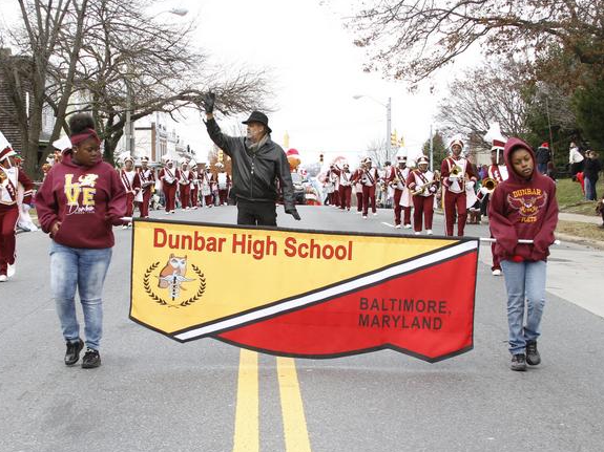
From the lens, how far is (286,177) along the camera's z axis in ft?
29.3

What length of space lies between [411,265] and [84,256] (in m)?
2.58

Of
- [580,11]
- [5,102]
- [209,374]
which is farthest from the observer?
[5,102]

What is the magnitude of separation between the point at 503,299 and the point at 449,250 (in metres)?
4.45

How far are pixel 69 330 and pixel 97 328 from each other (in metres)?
0.22

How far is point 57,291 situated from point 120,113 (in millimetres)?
45839

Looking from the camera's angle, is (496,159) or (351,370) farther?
(496,159)

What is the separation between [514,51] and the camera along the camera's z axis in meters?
27.7

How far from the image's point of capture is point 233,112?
158 ft

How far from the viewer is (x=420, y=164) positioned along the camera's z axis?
1984cm

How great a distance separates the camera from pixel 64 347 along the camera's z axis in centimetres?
811

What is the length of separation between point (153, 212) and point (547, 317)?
27.0 metres

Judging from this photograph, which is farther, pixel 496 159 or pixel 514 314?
pixel 496 159

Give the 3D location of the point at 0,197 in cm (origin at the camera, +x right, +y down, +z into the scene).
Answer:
(-410, -39, 1238)

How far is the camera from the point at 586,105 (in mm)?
36875

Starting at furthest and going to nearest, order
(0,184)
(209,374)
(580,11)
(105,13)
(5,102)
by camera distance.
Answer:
(5,102), (105,13), (580,11), (0,184), (209,374)

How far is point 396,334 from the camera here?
7.25m

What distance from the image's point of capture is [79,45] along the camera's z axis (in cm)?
4307

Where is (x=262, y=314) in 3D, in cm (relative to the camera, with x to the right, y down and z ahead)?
(-31, 69, 723)

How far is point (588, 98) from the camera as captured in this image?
36.8 m

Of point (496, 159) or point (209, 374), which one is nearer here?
point (209, 374)

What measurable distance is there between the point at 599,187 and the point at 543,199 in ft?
107

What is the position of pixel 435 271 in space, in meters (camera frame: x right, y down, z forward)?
(1.03, 0.35, 7.27)
